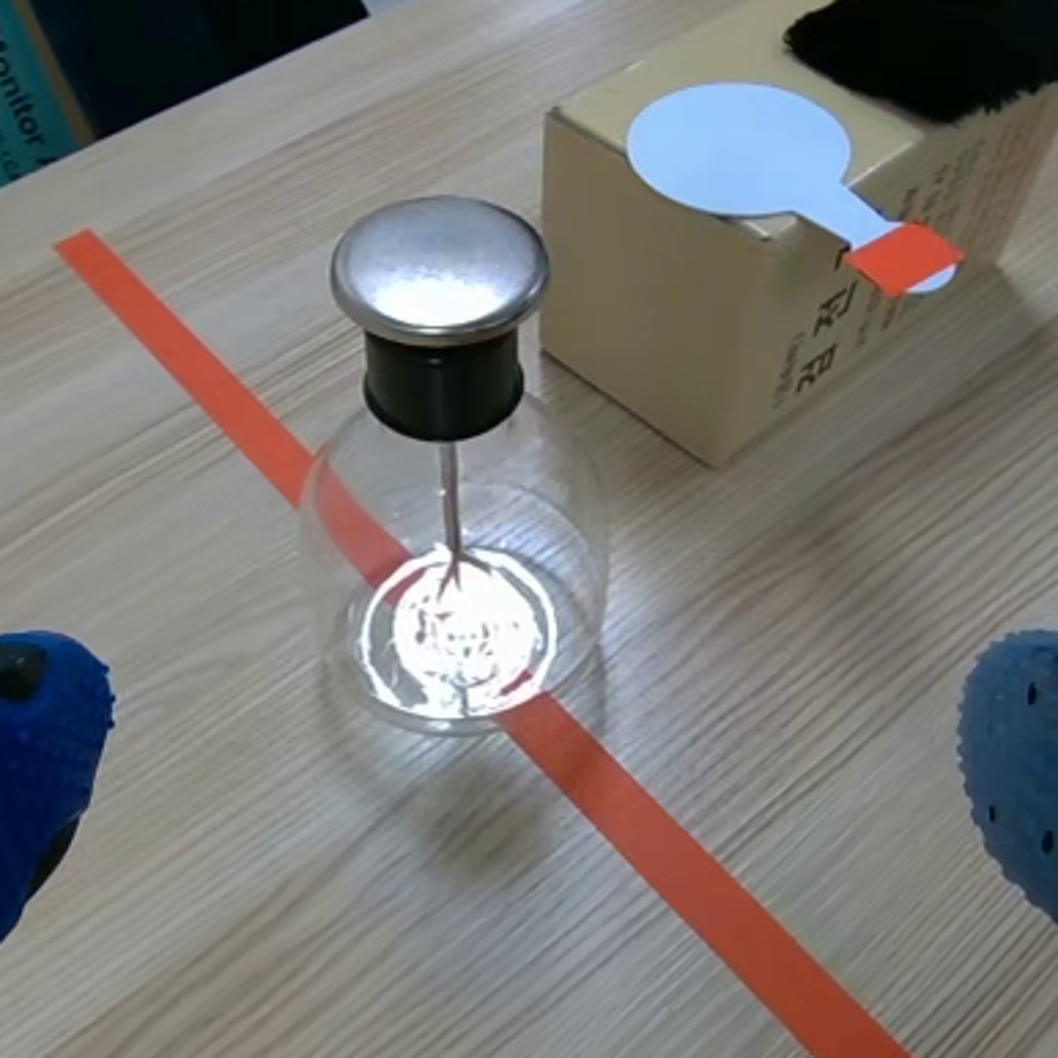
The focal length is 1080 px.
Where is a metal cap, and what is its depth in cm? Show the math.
Position in the image: (439, 269)
Edges: (333, 272), (546, 272)
Span in the image = 546 - 333 = 213 px
Actual span ≈ 4.7 cm
Depth = focal length * actual span / span in the image = 1080 * 4.7 / 213 = 23.8 cm
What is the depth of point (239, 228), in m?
0.49
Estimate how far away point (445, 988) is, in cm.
30.5
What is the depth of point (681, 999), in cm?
29.9
